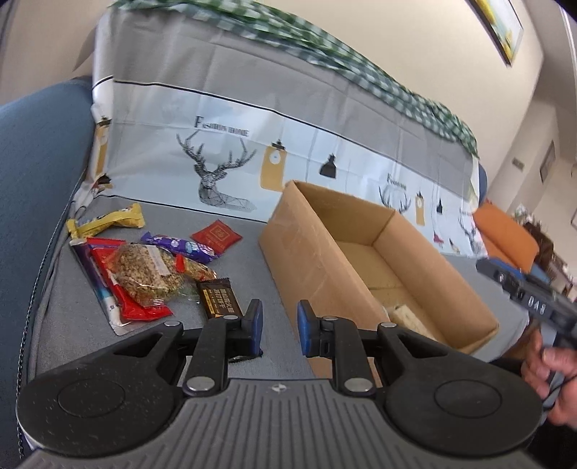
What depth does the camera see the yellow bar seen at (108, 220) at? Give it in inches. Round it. 13 in
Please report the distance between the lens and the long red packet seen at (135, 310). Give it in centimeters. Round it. 25 cm
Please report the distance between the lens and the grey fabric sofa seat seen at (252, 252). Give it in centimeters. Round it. 46 cm
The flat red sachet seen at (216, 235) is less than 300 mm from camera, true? no
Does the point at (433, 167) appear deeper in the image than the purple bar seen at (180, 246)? yes
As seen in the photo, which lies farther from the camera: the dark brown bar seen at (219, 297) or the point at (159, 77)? the point at (159, 77)
